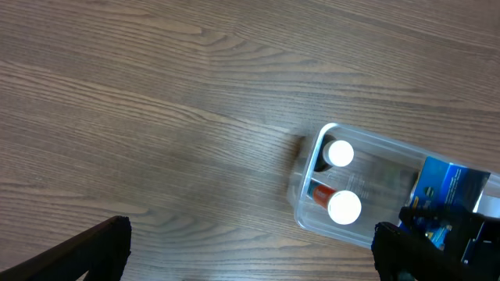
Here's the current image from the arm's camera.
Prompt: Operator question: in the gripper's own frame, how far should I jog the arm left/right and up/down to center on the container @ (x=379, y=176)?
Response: right 8.1 inches, down 6.2 inches

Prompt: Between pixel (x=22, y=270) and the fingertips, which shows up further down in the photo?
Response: pixel (x=22, y=270)

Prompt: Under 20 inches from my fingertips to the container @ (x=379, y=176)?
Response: yep

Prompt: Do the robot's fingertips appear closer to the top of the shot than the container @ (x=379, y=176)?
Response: nope

